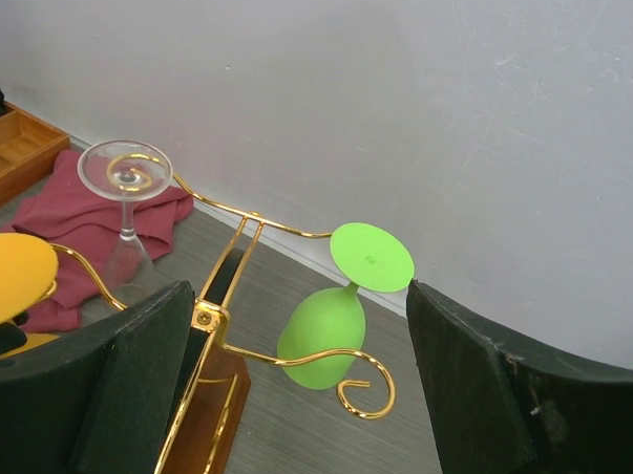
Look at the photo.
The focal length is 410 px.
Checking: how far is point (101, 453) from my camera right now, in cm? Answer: 8.2 cm.
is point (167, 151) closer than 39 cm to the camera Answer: No.
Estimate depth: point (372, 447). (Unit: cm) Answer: 50.6 cm.
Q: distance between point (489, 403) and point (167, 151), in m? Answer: 0.640 m.
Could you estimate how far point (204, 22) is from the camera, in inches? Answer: 19.3 in.
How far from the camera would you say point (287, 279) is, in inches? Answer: 24.7 in.
